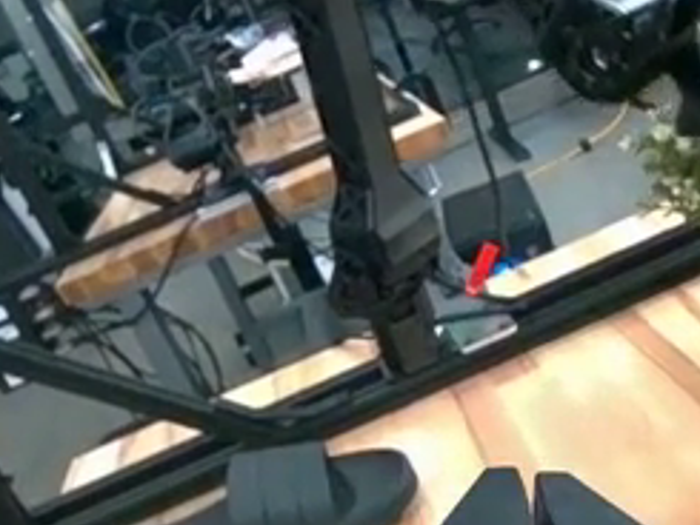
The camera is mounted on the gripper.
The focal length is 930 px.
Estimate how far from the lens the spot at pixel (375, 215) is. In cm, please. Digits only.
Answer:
70.3
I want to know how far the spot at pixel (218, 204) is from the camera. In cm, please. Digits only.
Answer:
183.5
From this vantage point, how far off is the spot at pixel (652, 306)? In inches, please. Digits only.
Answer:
29.8
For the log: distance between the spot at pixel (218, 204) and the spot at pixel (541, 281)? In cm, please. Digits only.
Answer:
106.0
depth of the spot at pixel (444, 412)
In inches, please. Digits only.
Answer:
29.1
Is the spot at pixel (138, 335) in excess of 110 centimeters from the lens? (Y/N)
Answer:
Y
